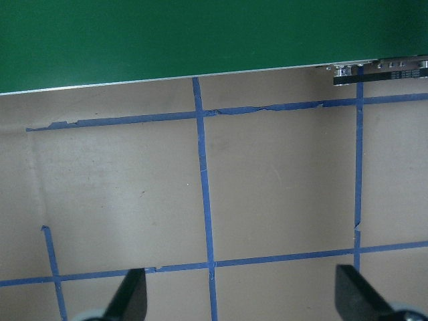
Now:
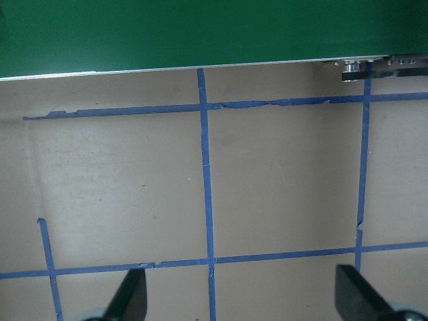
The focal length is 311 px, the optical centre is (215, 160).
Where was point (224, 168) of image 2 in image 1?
[221, 173]
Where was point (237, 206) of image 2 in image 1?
[235, 210]
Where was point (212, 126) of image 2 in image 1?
[209, 132]
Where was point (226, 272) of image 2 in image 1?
[226, 275]
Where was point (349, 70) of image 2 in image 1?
[340, 74]
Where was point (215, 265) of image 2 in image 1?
[215, 268]
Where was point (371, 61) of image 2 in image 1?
[361, 65]
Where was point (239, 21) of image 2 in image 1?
[229, 31]
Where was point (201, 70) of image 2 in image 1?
[196, 79]
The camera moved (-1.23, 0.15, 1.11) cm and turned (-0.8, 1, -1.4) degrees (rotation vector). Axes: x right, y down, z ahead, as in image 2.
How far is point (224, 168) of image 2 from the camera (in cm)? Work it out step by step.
Same point in image 1: (221, 173)
Lens distortion: small
Without the rotation = (221, 173) rotated by (0.8, -1, 1.4) degrees = (215, 169)
Parallax in x = 215 − 224 = -9 px, too small to triangulate
Depth ≈ 46.3 cm
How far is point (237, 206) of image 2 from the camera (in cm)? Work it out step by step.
Same point in image 1: (235, 210)
Lens distortion: small
Without the rotation = (235, 210) rotated by (0.8, -1, 1.4) degrees = (228, 206)
Parallax in x = 228 − 237 = -9 px, too small to triangulate
Depth ≈ 47.6 cm
